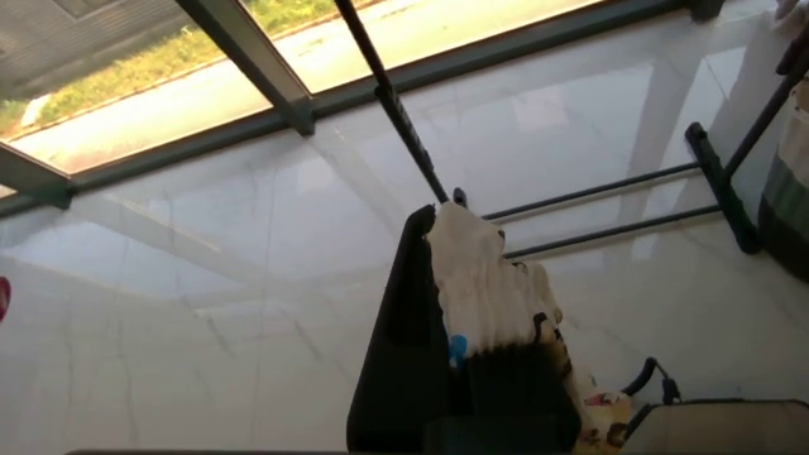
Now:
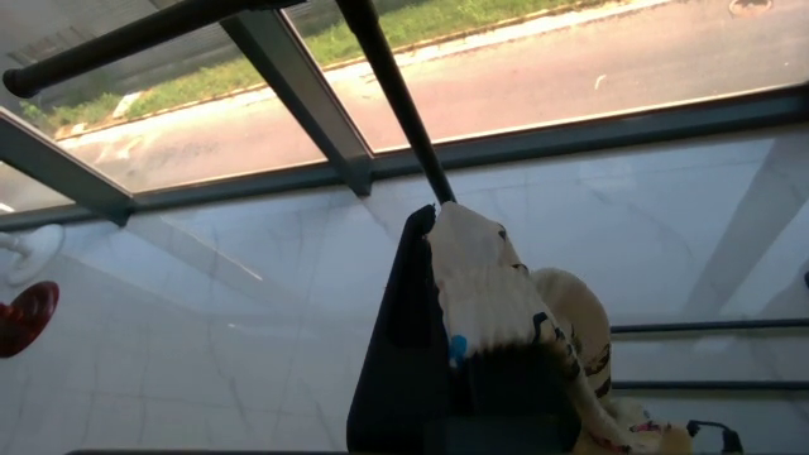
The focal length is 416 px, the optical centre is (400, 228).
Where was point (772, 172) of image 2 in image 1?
[660, 53]
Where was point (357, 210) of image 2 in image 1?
[304, 150]
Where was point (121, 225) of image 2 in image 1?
[65, 209]
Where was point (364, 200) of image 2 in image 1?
[309, 139]
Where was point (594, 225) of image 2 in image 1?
[521, 124]
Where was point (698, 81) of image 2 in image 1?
out of view
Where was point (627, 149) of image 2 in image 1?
[540, 55]
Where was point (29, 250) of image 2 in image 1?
out of view
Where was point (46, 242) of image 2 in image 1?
out of view
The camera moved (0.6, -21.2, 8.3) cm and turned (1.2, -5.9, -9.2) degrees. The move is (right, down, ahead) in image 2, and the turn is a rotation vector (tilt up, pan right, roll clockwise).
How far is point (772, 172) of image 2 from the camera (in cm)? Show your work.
Same point in image 1: (660, 53)
Lens distortion: small
Without the rotation = (660, 53) rotated by (-1.2, 5.9, 9.2) degrees = (748, 100)
Disparity in y = 100 - 172 = -72 px
Pixels from centre = 100 - 228 = -128 px
Depth = (focal length · move down - pixels from centre · move ahead) / disparity = (416 · (-21.2) - (-128) · 8.3) / (-72) = (-8819.2 - (-1062.4)) / (-72) = -7756.8 / (-72) = 107.7 cm
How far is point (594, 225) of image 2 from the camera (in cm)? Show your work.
Same point in image 1: (521, 124)
Lens distortion: small
Without the rotation = (521, 124) rotated by (-1.2, 5.9, 9.2) degrees = (583, 154)
Disparity in y = 154 - 225 = -71 px
Pixels from centre = 154 - 228 = -74 px
Depth = (focal length · move down - pixels from centre · move ahead) / disparity = (416 · (-21.2) - (-74) · 8.3) / (-71) = (-8819.2 - (-614.2)) / (-71) = -8205 / (-71) = 115.6 cm
